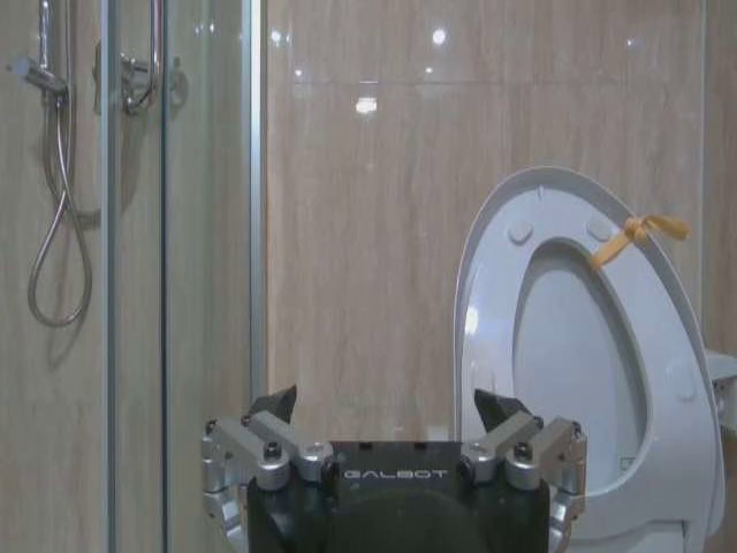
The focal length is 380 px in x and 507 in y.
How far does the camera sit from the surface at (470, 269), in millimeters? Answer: 629 mm
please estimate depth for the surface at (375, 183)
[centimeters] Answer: 91 cm
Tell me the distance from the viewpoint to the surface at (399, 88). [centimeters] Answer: 91 cm
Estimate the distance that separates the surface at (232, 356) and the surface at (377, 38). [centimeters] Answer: 66 cm
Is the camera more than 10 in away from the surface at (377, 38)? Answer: yep
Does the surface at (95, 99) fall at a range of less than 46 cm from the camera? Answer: nope
